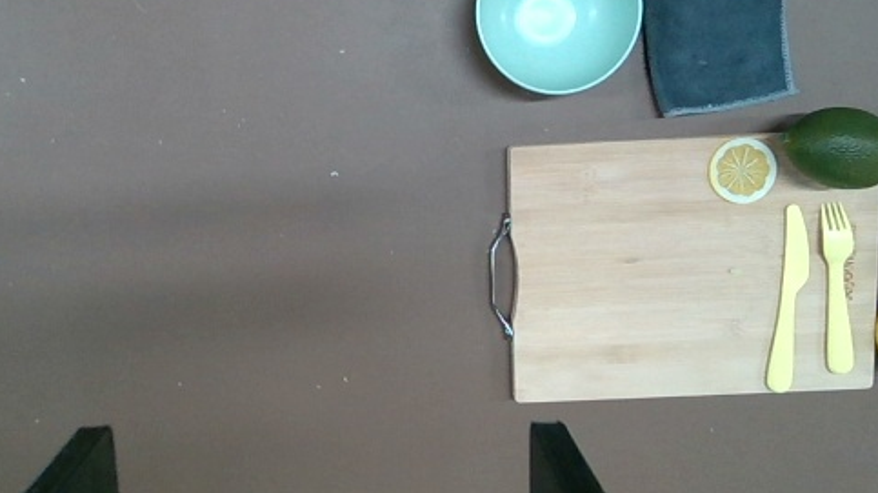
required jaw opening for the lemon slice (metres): 0.06
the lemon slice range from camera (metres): 0.62
